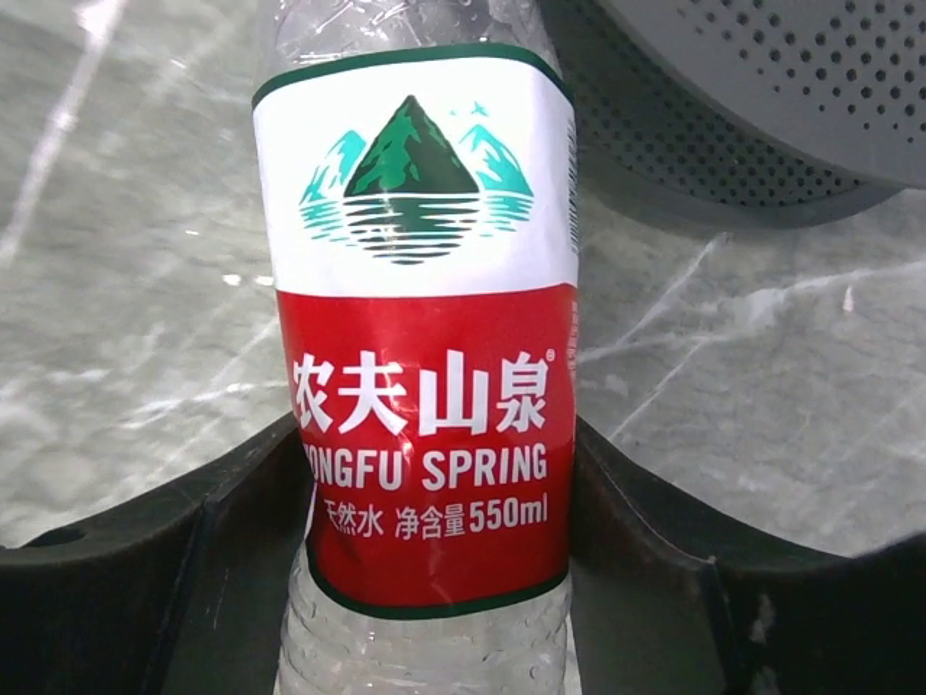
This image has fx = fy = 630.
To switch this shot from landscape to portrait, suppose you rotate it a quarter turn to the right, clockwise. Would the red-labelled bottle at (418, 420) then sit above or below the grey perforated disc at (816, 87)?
above

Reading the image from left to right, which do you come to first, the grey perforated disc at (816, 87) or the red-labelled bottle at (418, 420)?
the red-labelled bottle

